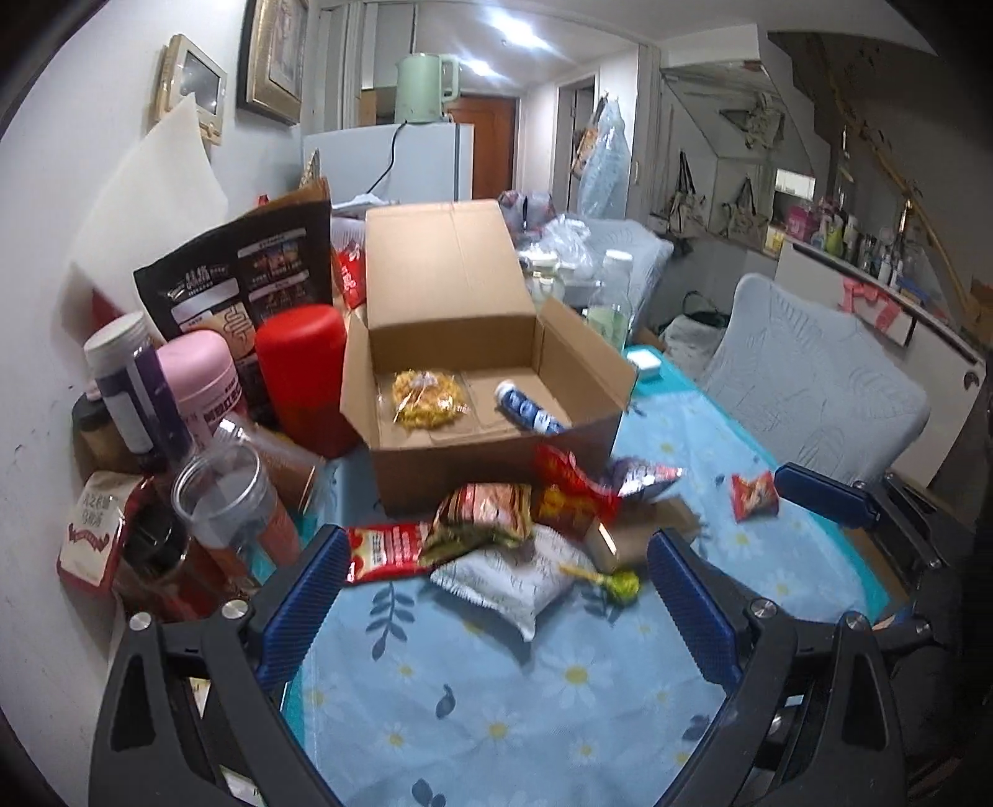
Considering only width, is the small sweet @ 429,399 narrow enough to pass between fingers opened to 1.4 in? Answer yes or no.
no
Where the small sweet @ 429,399 currently is, that's where the cardboard box @ 450,301 should go; what's the move in the camera's left/right, up/down and forward/back directions? I need it in inches. Positive means right and down and forward.
-0.6, 5.3, -2.2
